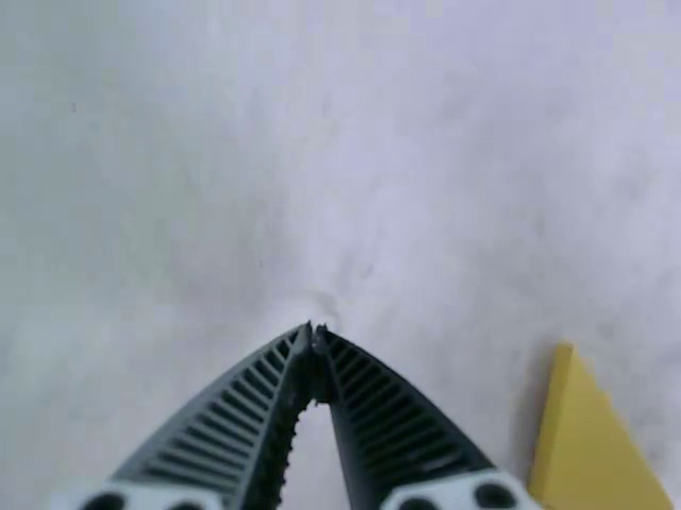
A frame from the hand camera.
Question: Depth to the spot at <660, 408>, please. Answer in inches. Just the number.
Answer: 6.6

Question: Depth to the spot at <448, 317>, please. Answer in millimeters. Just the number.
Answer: 159

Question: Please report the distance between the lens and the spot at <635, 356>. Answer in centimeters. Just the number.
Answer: 16.6

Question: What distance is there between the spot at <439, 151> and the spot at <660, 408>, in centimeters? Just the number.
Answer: 11.8

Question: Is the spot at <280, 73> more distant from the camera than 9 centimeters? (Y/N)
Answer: Y

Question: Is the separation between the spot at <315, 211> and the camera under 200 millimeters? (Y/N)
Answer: Y

